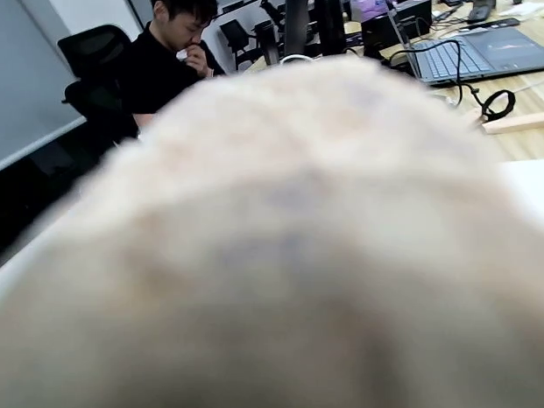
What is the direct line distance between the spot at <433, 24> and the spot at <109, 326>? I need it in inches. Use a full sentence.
distance from the spot at <433, 24> to the spot at <109, 326> is roughly 46.6 in
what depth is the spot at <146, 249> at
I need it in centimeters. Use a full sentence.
Relative to the camera, the spot at <146, 249> sits at a depth of 8.0 cm.
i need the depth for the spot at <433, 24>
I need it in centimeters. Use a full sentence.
The range from the camera to the spot at <433, 24> is 90.1 cm.
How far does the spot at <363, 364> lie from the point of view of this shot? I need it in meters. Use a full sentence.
The spot at <363, 364> appears at a camera distance of 0.058 m.
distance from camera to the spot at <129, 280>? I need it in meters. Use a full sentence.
Along the camera's viewing axis, the spot at <129, 280> is 0.074 m out.
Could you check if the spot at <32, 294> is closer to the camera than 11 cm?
Yep
